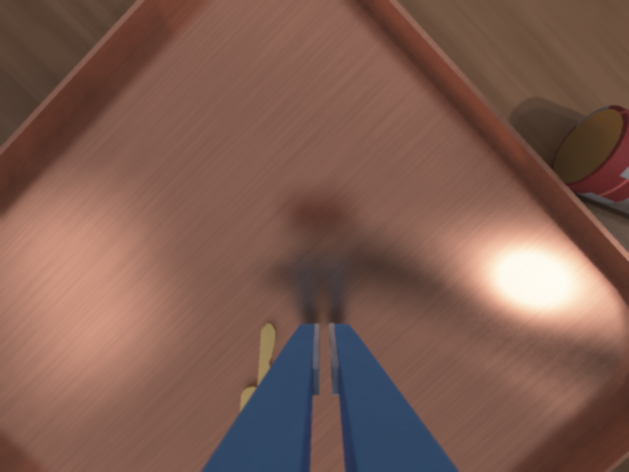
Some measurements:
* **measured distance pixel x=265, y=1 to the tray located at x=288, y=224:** 95 mm
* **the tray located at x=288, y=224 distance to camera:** 147 mm
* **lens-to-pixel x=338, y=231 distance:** 147 mm
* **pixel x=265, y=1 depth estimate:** 140 mm
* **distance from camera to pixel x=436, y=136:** 144 mm
